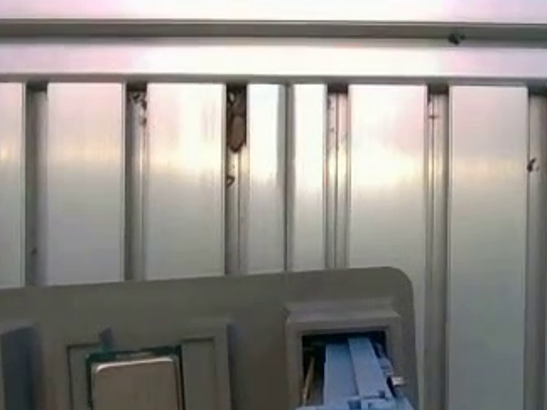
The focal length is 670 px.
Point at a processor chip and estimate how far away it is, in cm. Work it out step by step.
Position in the image: (137, 409)
Endpoints: (92, 402), (179, 396)
Size in pixels = √((179 - 92)² + (402 - 396)²) = 87 px
Actual size ≈ 3.2 cm
Distance = focal length × actual size / size in pixels = 670 × 3.2 / 87 = 24.6 cm
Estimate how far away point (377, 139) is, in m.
0.27
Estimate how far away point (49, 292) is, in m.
0.26
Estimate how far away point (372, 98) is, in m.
0.27
